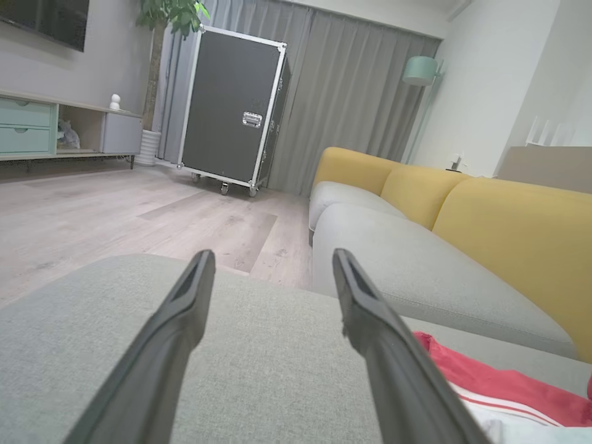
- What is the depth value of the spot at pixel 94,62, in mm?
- ~2372 millimeters
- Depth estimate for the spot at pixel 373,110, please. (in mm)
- ~3593 millimeters
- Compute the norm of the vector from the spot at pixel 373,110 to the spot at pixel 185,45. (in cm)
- ~230.8 centimeters
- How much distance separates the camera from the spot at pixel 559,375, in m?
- ~0.420 meters
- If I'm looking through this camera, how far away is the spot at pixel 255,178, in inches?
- ~105.3 inches
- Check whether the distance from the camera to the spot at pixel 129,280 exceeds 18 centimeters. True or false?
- True
